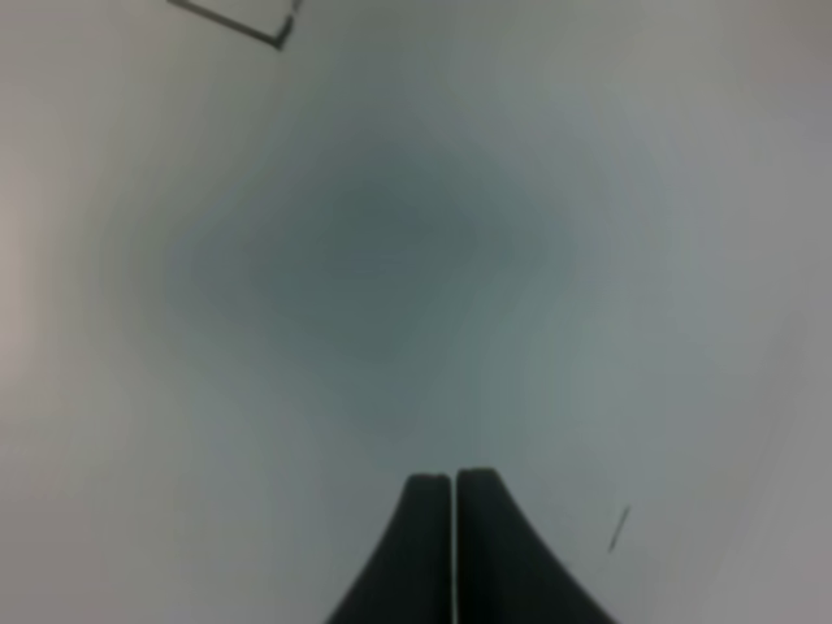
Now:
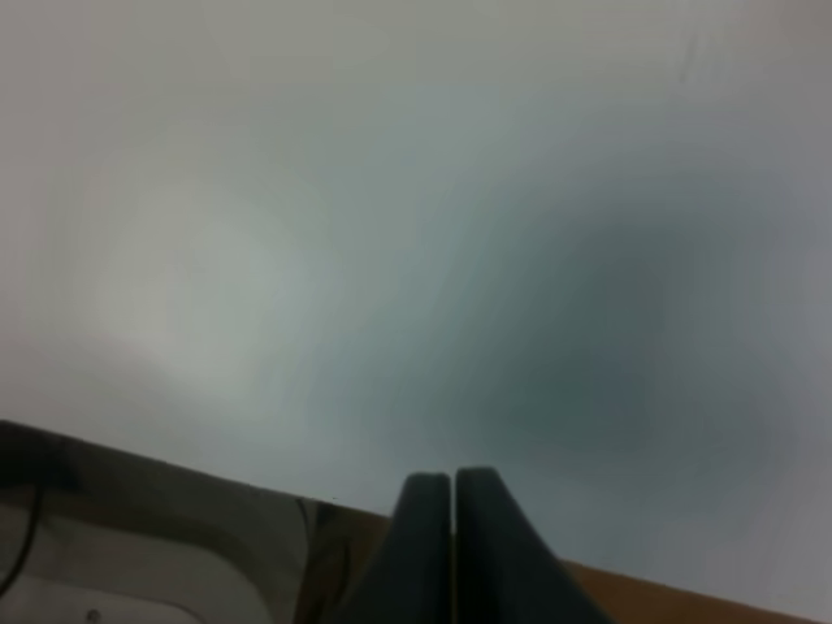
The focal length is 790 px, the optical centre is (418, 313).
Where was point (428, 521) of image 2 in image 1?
on the gripper
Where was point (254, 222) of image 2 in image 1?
out of view
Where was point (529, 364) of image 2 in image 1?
out of view
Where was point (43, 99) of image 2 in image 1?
out of view
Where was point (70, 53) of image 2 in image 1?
out of view
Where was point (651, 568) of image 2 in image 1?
out of view
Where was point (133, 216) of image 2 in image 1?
out of view
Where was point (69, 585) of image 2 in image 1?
out of view
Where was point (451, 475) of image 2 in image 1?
on the gripper
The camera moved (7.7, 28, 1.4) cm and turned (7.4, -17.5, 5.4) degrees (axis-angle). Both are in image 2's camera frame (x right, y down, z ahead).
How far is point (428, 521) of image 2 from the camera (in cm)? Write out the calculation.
In image 1: it moves with the camera, so can't triangulate
Depth ≈ 9.9 cm
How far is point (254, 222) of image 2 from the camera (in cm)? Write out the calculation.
In image 1: out of view, so can't triangulate
Depth ≈ 26.6 cm
